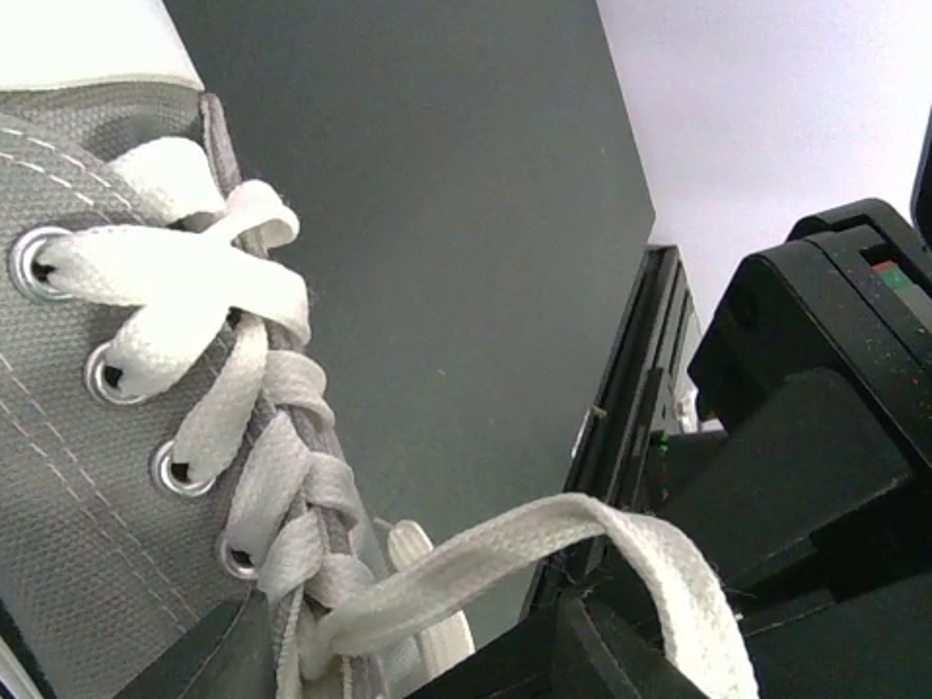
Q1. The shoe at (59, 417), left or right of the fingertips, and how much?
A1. 4.4 cm left.

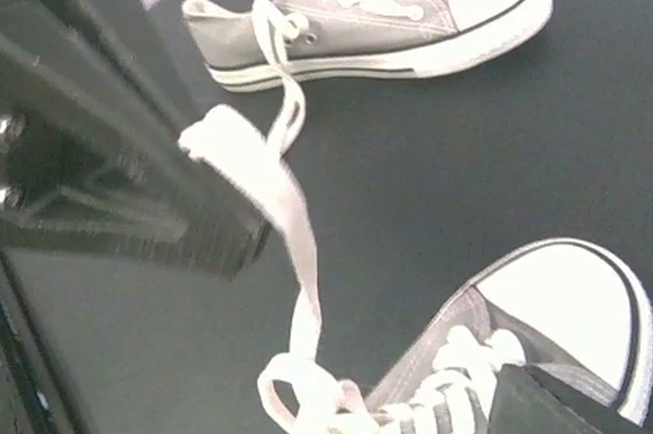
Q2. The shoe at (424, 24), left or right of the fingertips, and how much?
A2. 11.3 cm right.

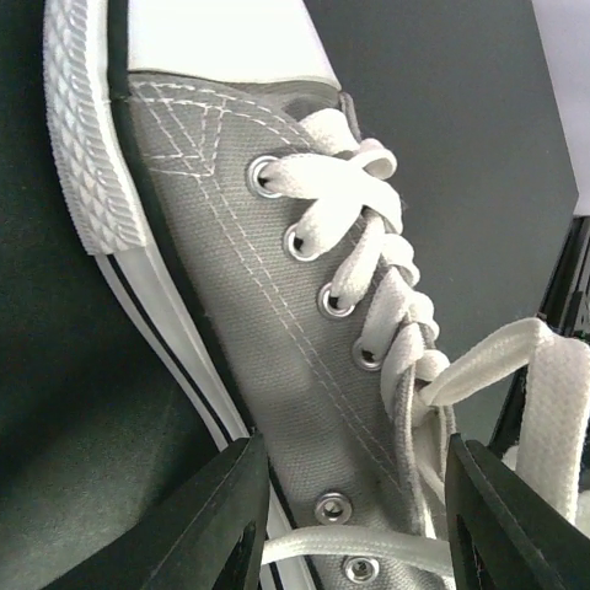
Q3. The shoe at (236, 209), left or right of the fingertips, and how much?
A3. 2.6 cm left.

